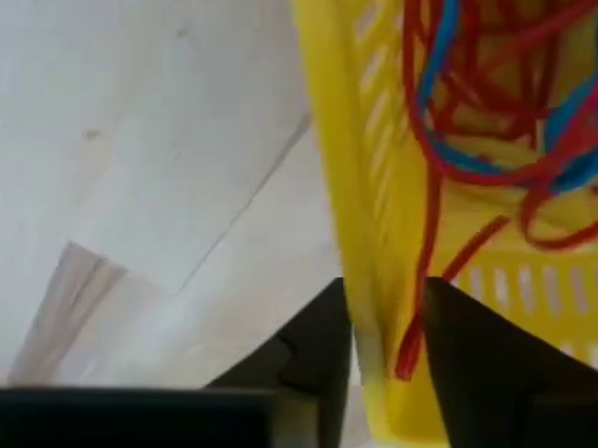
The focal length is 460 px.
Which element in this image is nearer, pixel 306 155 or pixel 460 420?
pixel 460 420

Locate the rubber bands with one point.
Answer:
(557, 87)

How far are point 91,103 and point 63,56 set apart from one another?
13 millimetres

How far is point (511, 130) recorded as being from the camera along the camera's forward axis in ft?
0.354

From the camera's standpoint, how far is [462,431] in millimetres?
78

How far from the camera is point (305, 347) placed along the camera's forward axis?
7.0cm

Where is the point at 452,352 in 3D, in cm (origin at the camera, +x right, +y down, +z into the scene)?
(2.7, 2.3, 8.1)

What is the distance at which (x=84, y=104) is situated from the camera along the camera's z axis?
0.443 feet

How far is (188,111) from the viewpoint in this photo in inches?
5.11

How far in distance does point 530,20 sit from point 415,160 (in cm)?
3.8

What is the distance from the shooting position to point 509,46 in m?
0.098

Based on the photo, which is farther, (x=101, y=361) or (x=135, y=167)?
(x=101, y=361)

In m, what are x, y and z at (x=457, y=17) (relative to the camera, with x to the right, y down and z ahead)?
(0.034, -0.044, 0.095)

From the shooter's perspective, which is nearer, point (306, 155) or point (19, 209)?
point (306, 155)

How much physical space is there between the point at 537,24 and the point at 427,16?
24mm

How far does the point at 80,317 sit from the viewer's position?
0.193 meters

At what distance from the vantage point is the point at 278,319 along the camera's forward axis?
0.180 m

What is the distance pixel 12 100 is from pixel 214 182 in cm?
6.1
